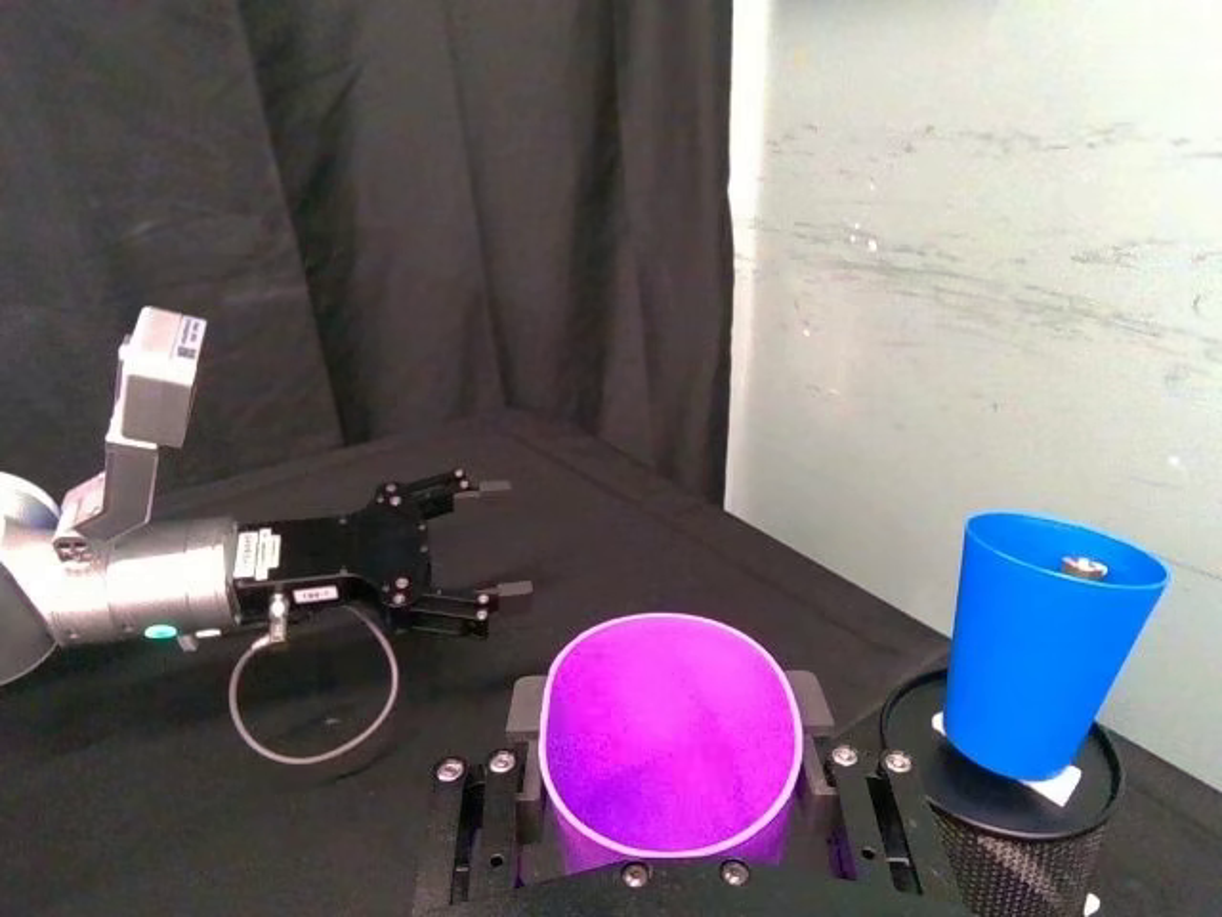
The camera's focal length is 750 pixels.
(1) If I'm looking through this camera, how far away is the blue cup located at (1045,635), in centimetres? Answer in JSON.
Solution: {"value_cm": 24.2}
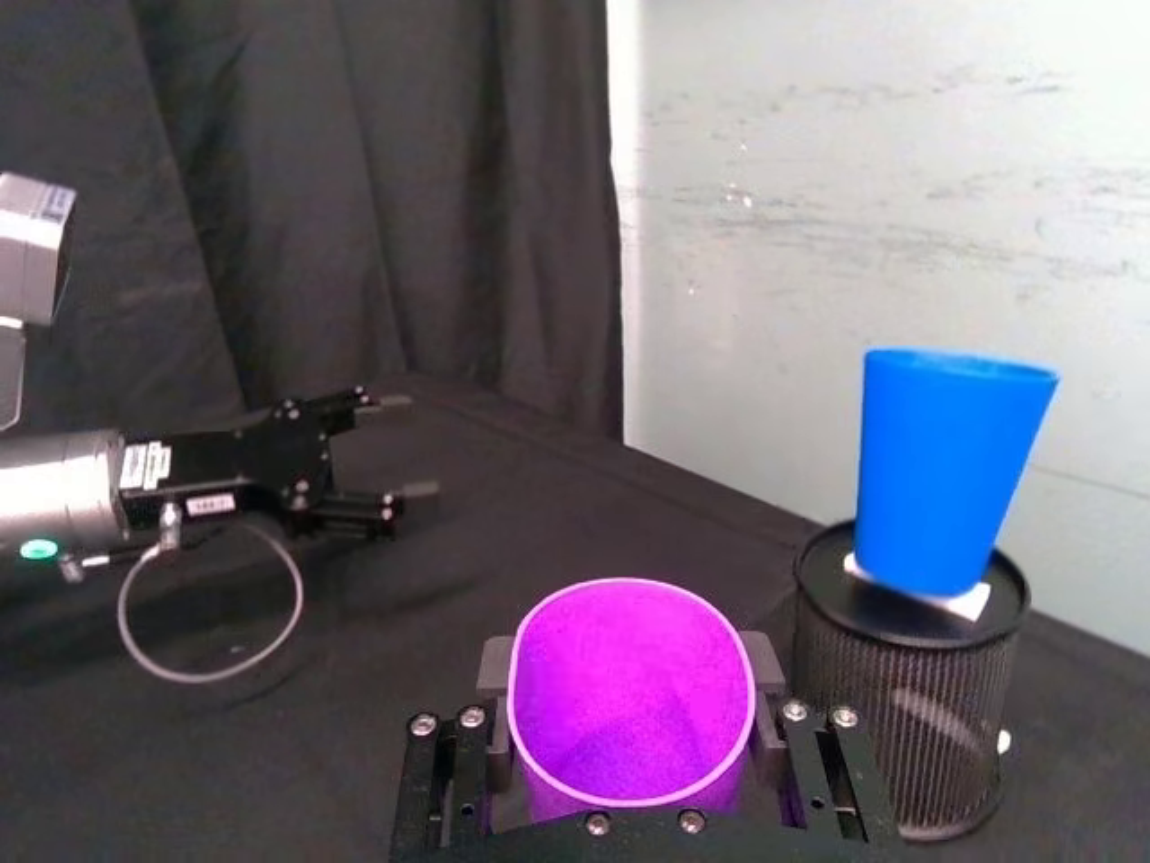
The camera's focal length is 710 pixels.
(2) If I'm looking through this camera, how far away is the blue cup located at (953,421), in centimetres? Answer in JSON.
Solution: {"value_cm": 22.9}
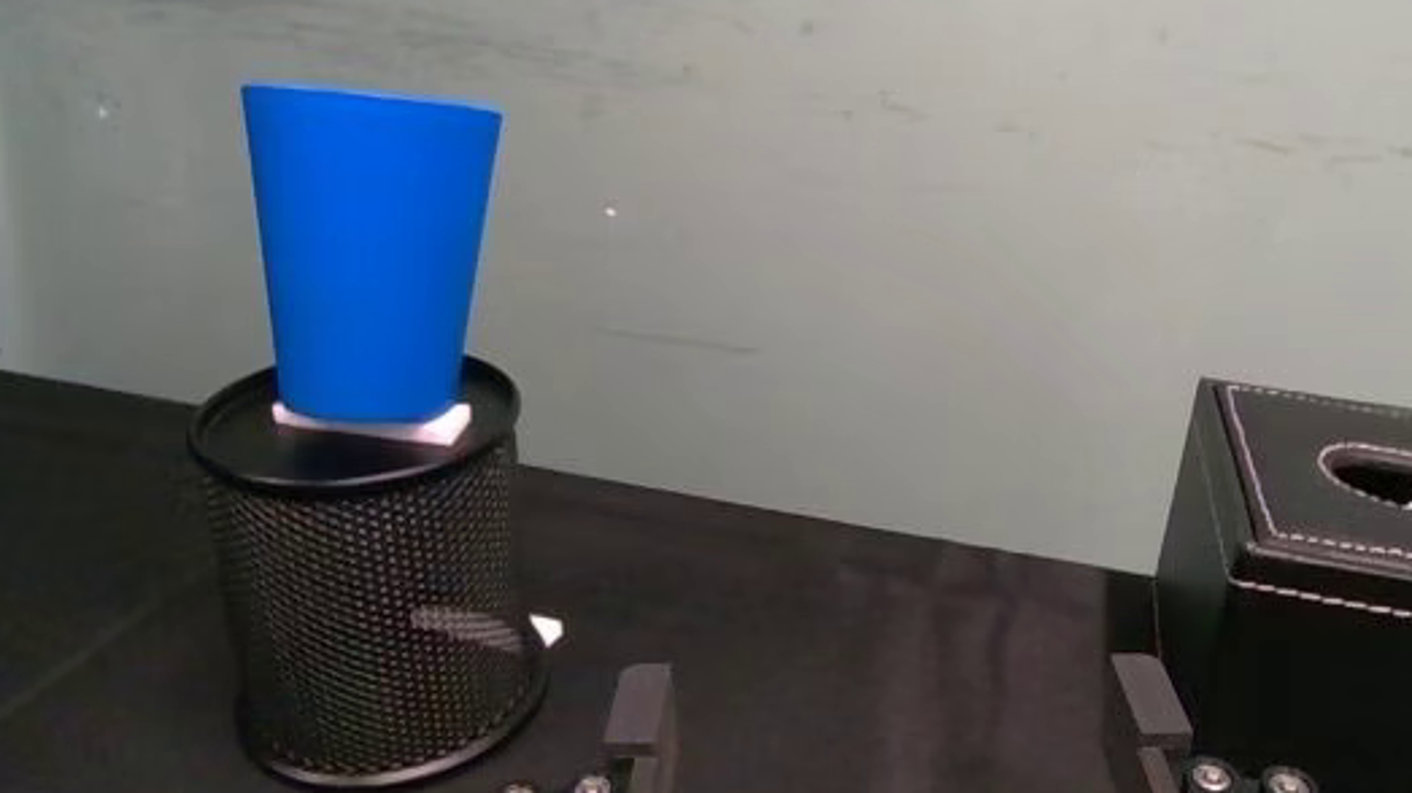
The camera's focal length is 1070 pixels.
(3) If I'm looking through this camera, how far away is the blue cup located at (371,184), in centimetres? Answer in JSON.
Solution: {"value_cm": 24.9}
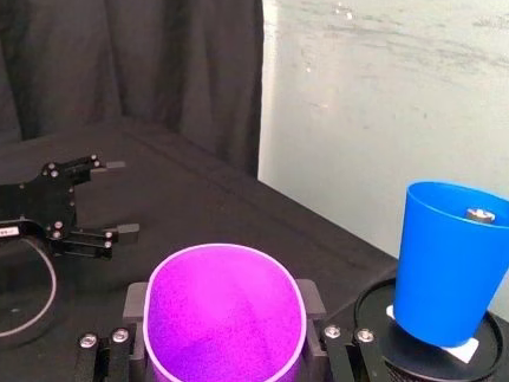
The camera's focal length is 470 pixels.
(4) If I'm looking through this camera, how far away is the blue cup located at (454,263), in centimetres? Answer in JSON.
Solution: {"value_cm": 24.4}
